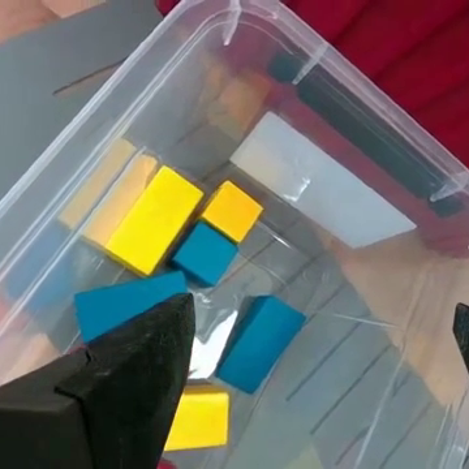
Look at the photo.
Moving the blue block at (x=271, y=325) toward the bin at (x=381, y=241): up or down, as seen in the picture? Return JSON.
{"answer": "up"}

On screen, is the small yellow cube at (x=231, y=214) positioned down or up compared with the blue block at (x=271, y=325)? Return JSON.
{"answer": "up"}

To get to the small blue cube at (x=207, y=252) in this view, which way must the bin at (x=381, y=241) slide, left or right? Return JSON.
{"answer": "left"}

As seen in the frame, should the small blue cube at (x=207, y=252) be carried up or down to reach the blue block at (x=271, y=325)? Return JSON.
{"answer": "down"}

